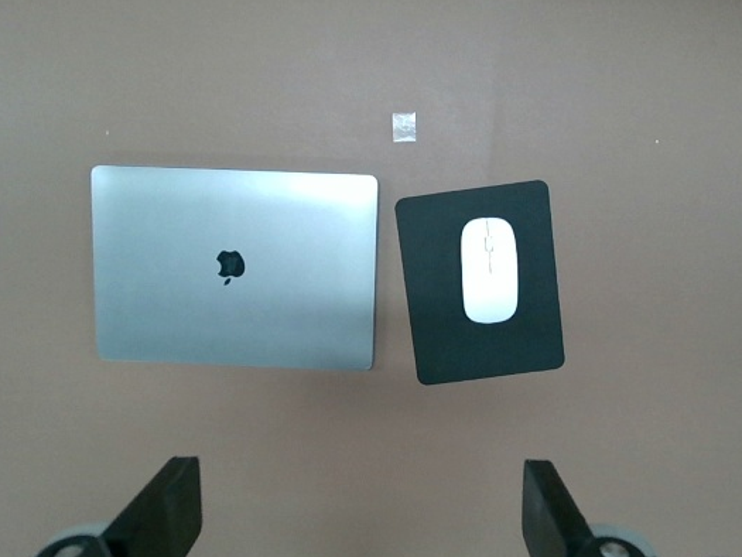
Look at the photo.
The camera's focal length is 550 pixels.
Distance of the white mouse from the lens? [millimetres] 584
gripper to the white mouse: go left or go right? right
Tell me whether the hand should shift up or down, as the wrist camera sees it, to point at the white mouse. up
